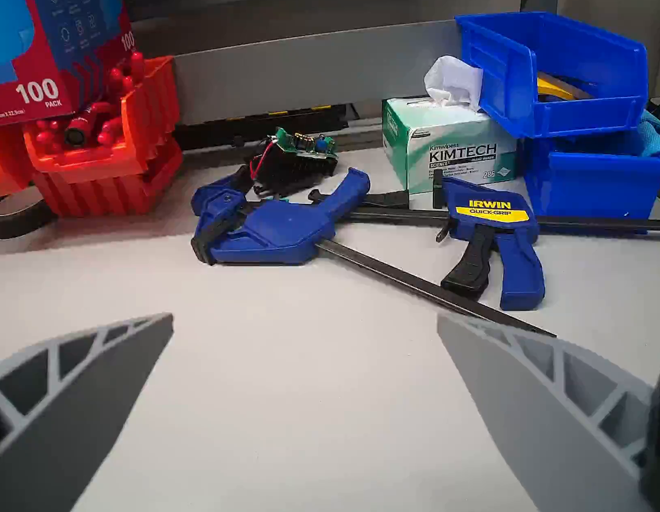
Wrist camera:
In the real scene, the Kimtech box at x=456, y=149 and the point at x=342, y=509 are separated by 32.9 cm, point to point.
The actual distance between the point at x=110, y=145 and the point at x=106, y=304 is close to 13.9 cm.
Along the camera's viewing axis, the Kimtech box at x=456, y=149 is 39.5 cm out.
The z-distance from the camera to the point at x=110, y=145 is 30.9 cm.
